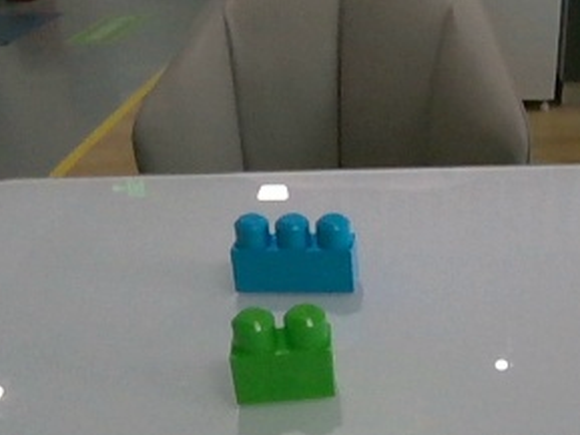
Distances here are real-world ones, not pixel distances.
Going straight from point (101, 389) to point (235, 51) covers 63cm.
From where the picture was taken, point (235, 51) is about 108cm away.
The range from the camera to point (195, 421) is 51cm.
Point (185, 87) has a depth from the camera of 105cm.
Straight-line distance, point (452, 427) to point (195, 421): 16cm.
